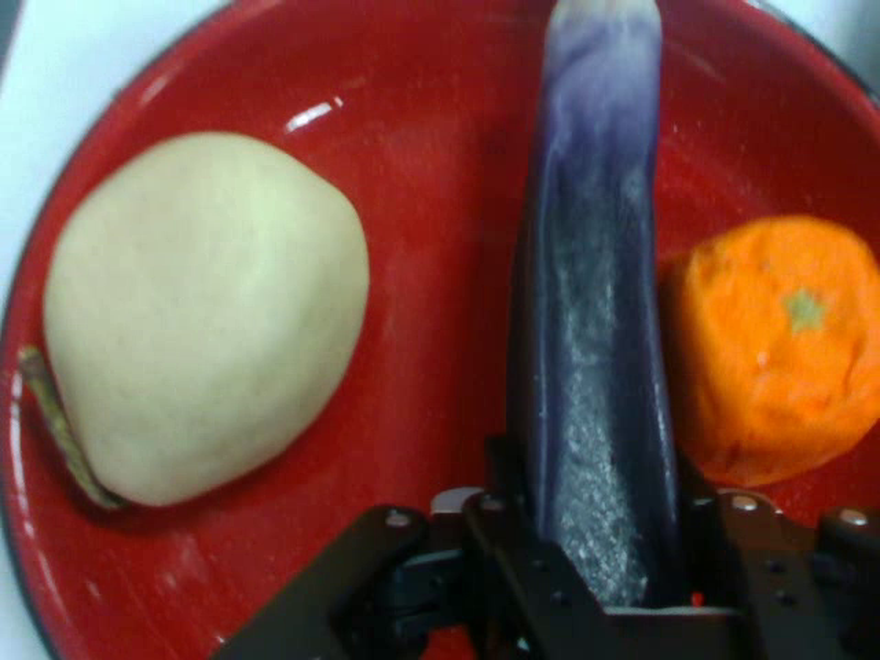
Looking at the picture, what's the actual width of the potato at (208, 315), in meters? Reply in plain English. 0.088 metres, roughly.
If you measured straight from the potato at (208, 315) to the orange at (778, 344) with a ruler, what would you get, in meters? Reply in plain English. Around 0.126 metres, point to point.
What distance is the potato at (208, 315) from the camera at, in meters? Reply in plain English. Depth: 0.187 metres.
